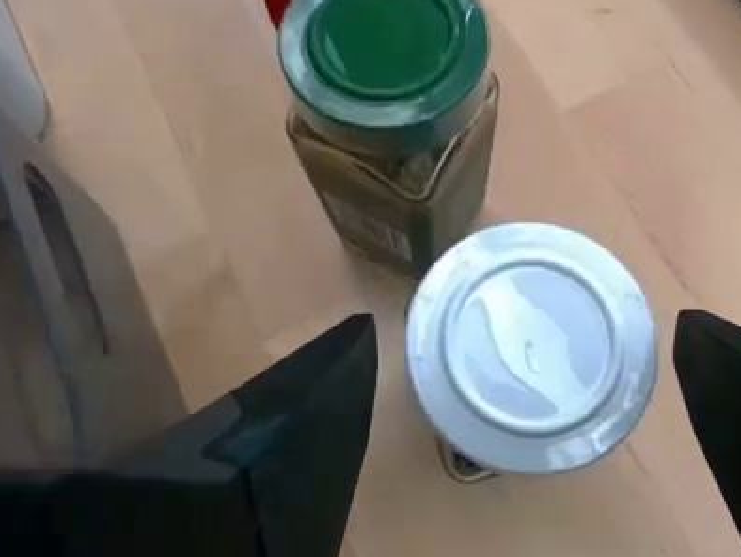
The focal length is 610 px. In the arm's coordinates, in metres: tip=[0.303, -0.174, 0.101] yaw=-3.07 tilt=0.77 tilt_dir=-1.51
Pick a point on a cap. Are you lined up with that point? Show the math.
Cap: pixel (529, 322)
Spot straight below the gripper: (520, 348)
Gap right in the image ≈ 0.001 m
Gap up in the image ≈ 0.005 m
Image right, in the arm's axes = (cos(yaw), sin(yaw)) = (cos(-3.07), sin(-3.07)) = (-0.997, -0.072)
Image up, in the arm's axes = (-sin(yaw), cos(yaw)) = (0.072, -0.997)
Move = gap right × image right + gap up × image up = 0.001 × (-0.997, -0.072) + 0.005 × (0.072, -0.997) = (-0.001, -0.005) m
Goal = tip + move = (0.303, -0.174) + (-0.001, -0.005) = (0.302, -0.179) m
Length of the move = √((-0.001)² + (-0.005)²) = 0.005 m
Lined up (within 0.02 m)? 0.005 < 0.02, so yes
